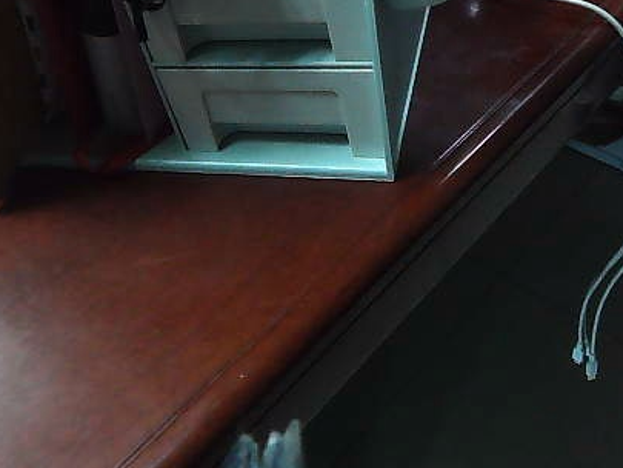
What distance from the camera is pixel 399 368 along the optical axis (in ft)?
3.47

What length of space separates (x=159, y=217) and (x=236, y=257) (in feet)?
0.18

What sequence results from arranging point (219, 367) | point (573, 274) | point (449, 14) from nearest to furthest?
point (219, 367) → point (449, 14) → point (573, 274)

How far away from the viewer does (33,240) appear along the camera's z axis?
1.228 feet

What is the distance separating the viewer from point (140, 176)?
39.2 cm

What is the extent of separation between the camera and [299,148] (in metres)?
0.37

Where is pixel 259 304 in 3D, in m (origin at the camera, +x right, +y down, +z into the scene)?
(-0.024, 0.031, 0.319)

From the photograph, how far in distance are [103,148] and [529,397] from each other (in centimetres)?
77.6

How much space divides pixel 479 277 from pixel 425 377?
195 mm

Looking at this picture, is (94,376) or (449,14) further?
(449,14)

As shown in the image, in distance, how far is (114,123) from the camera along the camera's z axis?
1.303 ft

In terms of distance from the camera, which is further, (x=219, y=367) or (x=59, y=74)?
(x=59, y=74)

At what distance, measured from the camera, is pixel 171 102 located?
14.25 inches

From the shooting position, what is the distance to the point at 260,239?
0.34m

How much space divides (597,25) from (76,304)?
0.33 m

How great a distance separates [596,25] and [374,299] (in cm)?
22.5

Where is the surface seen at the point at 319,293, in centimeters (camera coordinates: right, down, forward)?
(0.3, 2.6, 31.7)

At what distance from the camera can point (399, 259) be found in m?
0.33

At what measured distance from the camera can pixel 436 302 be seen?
1117mm

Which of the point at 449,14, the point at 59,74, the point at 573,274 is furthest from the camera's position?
the point at 573,274

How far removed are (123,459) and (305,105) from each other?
0.584ft

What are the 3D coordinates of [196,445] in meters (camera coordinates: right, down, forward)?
(-0.045, 0.083, 0.284)
